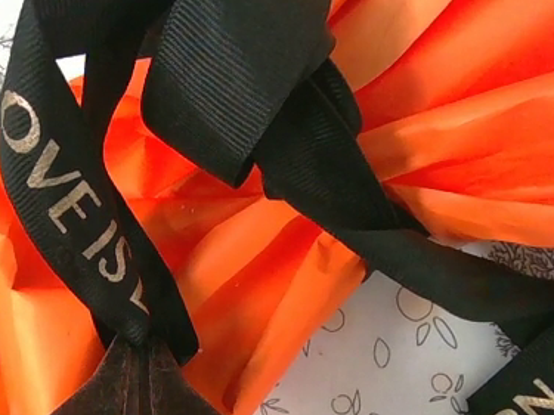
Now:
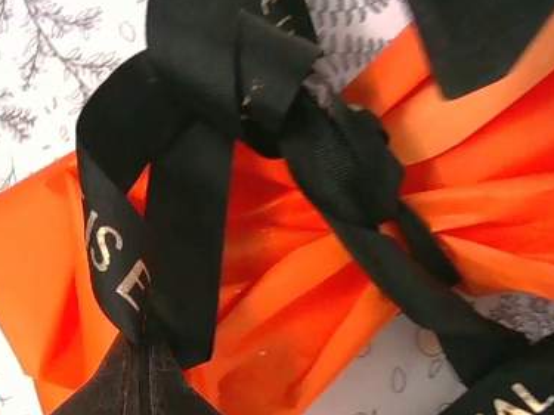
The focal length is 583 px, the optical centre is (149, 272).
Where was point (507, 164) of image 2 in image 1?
[462, 82]
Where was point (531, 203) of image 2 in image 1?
[491, 128]
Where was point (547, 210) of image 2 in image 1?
[513, 134]
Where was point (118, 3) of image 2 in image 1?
out of view
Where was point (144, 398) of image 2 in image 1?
on the gripper
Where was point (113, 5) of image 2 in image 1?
out of view
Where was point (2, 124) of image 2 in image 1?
out of view
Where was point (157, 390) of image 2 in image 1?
on the gripper
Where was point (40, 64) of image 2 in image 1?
out of view
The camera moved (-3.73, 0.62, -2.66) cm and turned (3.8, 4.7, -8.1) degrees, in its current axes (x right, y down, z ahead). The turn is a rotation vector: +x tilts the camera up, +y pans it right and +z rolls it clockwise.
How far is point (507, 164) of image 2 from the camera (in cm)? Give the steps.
In image 1: (462, 82)
Lens distortion: small
Corrected for the turn = (462, 82) rotated by (-3.8, -4.7, 8.1) degrees = (418, 170)
Disparity in x = 418 - 507 = -89 px
Pixels from centre = 418 - 149 = 269 px
Depth = (focal length * move right - pixels from centre * move ahead) / disparity = (583 * (-3.73) - 269 * (-2.66)) / (-89) = (-2174.59 - (-715.54)) / (-89) = -1459.05 / (-89) = 16.4 cm
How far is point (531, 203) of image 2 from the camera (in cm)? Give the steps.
In image 1: (491, 128)
Lens distortion: small
Corrected for the turn = (491, 128) rotated by (-3.8, -4.7, 8.1) degrees = (439, 217)
Disparity in x = 439 - 531 = -92 px
Pixels from centre = 439 - 149 = 290 px
Depth = (focal length * move right - pixels from centre * move ahead) / disparity = (583 * (-3.73) - 290 * (-2.66)) / (-92) = (-2174.59 - (-771.4)) / (-92) = -1403.19 / (-92) = 15.3 cm
